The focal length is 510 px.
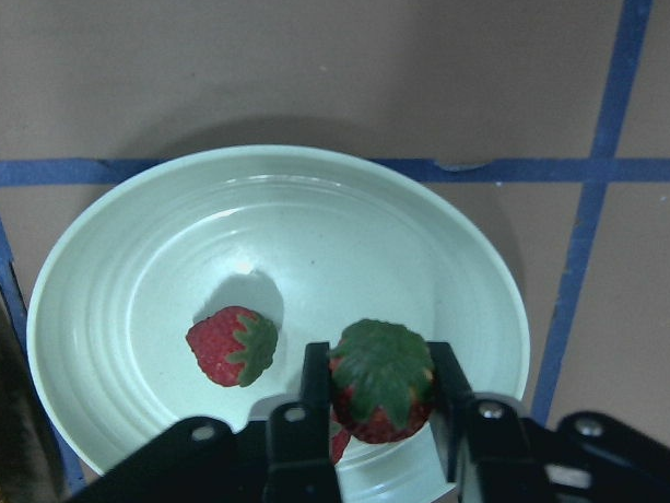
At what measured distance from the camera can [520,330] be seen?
19.6 cm

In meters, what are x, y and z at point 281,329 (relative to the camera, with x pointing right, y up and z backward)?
(-0.023, -0.033, -0.218)

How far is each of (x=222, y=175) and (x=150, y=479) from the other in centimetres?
10.4

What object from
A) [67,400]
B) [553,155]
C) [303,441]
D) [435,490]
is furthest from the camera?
[435,490]

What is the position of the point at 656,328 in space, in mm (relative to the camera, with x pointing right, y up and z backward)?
(145, -35, -228)

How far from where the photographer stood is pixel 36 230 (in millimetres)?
201

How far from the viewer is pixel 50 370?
0.204m

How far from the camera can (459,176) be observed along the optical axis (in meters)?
0.193

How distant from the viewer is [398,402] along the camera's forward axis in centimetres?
13.3

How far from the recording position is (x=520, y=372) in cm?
20.4

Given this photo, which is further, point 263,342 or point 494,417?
point 263,342

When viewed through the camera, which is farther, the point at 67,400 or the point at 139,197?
the point at 67,400

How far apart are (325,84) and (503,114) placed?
0.212ft

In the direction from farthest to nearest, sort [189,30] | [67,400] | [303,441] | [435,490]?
[435,490] > [67,400] > [189,30] > [303,441]

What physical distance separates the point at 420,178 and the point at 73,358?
155 millimetres

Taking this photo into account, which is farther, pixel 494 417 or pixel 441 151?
pixel 441 151

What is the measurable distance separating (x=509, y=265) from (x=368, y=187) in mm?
76

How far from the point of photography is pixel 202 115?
0.593 ft

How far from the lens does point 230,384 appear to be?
0.642ft

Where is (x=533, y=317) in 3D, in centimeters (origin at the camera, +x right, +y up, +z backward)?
(8.8, -2.9, -22.4)

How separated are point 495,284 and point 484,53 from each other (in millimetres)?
83

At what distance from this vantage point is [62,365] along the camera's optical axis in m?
0.206

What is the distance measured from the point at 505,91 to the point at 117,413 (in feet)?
0.676
